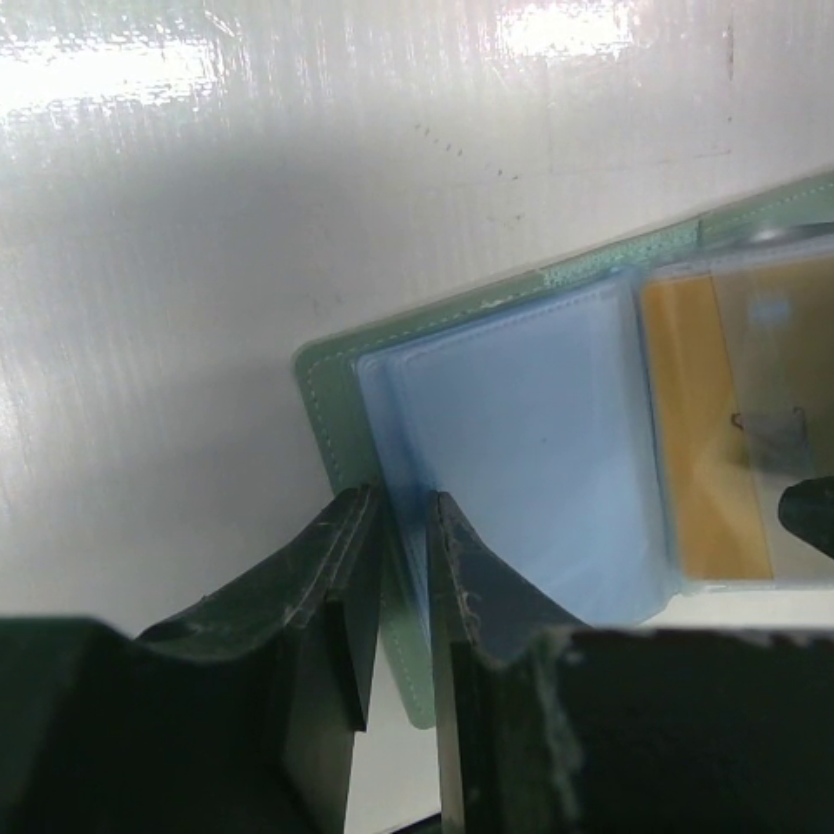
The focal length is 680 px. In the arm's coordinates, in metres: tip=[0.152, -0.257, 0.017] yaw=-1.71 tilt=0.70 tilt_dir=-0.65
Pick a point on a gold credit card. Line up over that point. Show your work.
Gold credit card: pixel (782, 364)
Spot straight below the gripper: (394, 491)
Error right in the picture ≈ 0.085 m
Error up in the picture ≈ 0.027 m
Picture right, in the arm's axes = (cos(yaw), sin(yaw)) = (cos(-1.71), sin(-1.71)) = (-0.139, -0.990)
Picture up, in the arm's axes = (-sin(yaw), cos(yaw)) = (0.990, -0.139)
Move = error right × picture right + error up × picture up = 0.085 × (-0.139, -0.990) + 0.027 × (0.990, -0.139) = (0.015, -0.088) m
Target = tip + move = (0.152, -0.257) + (0.015, -0.088) = (0.167, -0.345) m
Distance to move = √(0.015² + (-0.088)²) = 0.089 m
Lined up before the move (within 0.02 m)? 0.089 ≥ 0.02, so no
